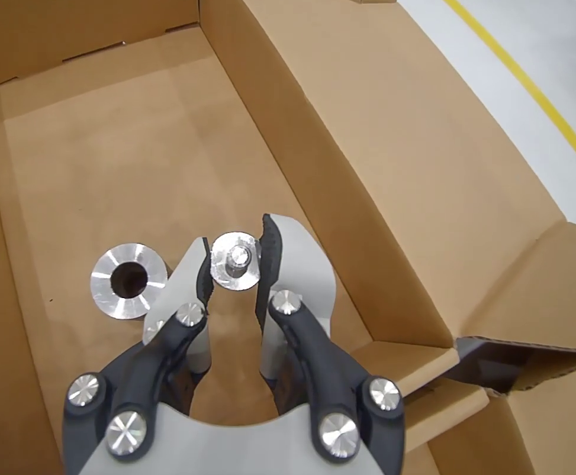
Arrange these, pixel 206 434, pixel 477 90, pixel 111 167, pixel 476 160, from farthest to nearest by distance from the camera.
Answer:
pixel 477 90 > pixel 476 160 > pixel 111 167 > pixel 206 434

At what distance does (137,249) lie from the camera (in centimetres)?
13.4

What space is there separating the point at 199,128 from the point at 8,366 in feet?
0.65

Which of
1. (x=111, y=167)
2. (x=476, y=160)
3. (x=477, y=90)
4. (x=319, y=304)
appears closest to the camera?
(x=319, y=304)

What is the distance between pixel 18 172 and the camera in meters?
0.18

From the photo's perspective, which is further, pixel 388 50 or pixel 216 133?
pixel 388 50

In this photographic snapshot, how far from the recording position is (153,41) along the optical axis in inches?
9.34

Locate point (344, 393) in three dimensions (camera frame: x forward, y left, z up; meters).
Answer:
(0.068, -0.013, -0.037)

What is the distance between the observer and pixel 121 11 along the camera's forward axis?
0.21 m

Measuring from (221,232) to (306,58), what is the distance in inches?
4.94

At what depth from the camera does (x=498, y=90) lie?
1274mm

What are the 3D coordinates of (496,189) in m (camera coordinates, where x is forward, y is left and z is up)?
(0.262, -0.178, 0.041)

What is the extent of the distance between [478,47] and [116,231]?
176.4 cm

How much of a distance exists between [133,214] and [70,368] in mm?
106

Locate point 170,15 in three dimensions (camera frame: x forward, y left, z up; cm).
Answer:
(23.0, 10.2, 19.5)

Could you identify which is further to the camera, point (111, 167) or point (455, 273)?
point (111, 167)

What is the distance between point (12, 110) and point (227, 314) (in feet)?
0.79

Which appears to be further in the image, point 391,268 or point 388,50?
point 388,50

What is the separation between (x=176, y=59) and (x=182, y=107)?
0.05 meters

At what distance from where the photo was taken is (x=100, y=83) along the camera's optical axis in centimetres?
21.5

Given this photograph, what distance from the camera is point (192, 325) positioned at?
80 millimetres

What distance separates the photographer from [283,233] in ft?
0.37

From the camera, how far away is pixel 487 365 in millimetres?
138
